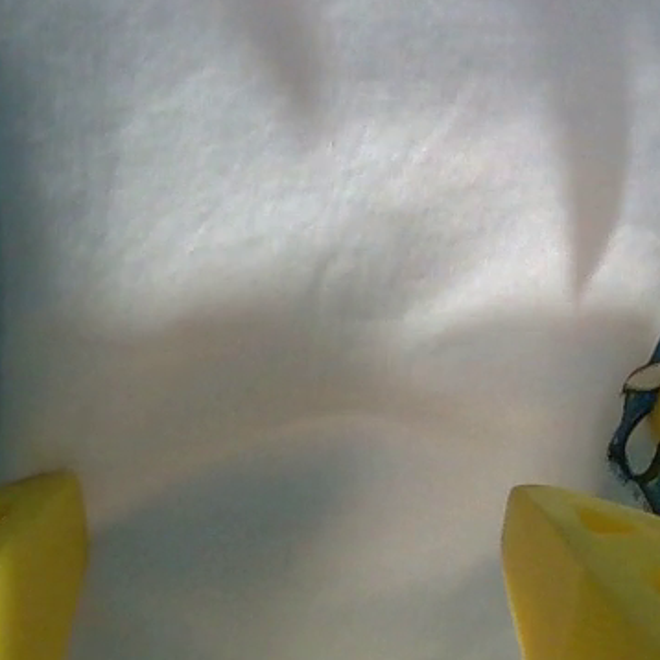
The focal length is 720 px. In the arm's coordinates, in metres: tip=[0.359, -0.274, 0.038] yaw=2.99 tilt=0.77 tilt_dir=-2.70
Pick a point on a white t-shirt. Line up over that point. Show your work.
White t-shirt: pixel (318, 185)
Where the gripper would land: (205, 473)
Error right in the picture ≈ 0.020 m
Error up in the picture ≈ 0.043 m
Picture right, in the arm's axes = (cos(yaw), sin(yaw)) = (cos(2.99), sin(2.99)) = (-0.989, 0.151)
Picture up, in the arm's axes = (-sin(yaw), cos(yaw)) = (-0.151, -0.989)
Move = error right · picture right + error up · picture up = 0.020 · (-0.989, 0.151) + 0.043 · (-0.151, -0.989) = (-0.026, -0.040) m
Goal = tip + move = (0.359, -0.274) + (-0.026, -0.040) = (0.333, -0.314) m
Distance to move = √((-0.026)² + (-0.040)²) = 0.048 m
Lined up to begin with (within 0.02 m)? 0.048 ≥ 0.02, so no
